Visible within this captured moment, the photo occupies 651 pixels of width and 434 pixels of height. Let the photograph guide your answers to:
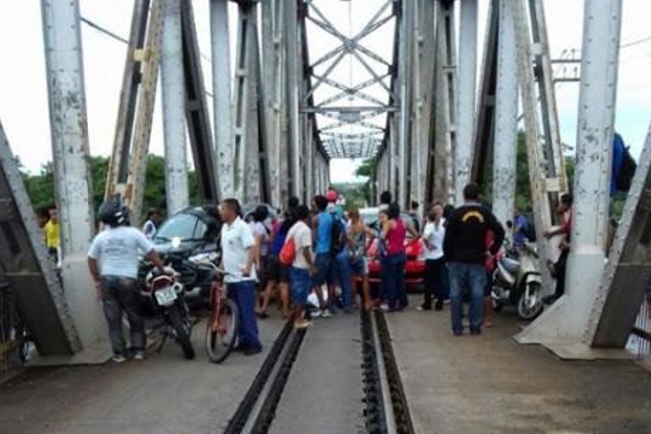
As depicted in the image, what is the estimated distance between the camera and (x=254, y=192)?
72.7 ft

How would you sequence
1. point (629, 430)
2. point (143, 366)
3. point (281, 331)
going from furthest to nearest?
point (281, 331) > point (143, 366) > point (629, 430)

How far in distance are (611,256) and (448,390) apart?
7.79 ft

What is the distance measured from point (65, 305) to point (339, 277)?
4945 millimetres

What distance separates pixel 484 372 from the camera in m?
7.25

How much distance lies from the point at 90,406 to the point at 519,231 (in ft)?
29.0

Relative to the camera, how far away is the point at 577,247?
8179mm

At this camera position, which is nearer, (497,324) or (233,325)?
(233,325)

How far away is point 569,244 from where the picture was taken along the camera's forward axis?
876 centimetres

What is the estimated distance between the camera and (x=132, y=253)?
7.99 m

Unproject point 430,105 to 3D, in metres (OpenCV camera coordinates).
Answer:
(3.44, -3.65, 23.87)

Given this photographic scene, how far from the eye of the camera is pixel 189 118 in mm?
16843

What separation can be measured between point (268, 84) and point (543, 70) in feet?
52.3

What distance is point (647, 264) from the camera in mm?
7304

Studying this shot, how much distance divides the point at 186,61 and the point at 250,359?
9.39 m

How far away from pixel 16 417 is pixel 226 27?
14887mm

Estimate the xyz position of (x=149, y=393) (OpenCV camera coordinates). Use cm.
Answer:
(-161, 162, 672)

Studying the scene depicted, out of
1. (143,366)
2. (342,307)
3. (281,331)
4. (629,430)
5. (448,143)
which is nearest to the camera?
(629,430)

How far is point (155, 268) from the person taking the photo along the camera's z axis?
898 centimetres

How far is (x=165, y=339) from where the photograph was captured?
870 cm

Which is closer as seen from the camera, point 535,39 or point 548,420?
point 548,420

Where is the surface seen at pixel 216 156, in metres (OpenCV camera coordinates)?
(-2.69, -1.49, 18.09)

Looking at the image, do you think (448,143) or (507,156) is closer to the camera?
(507,156)
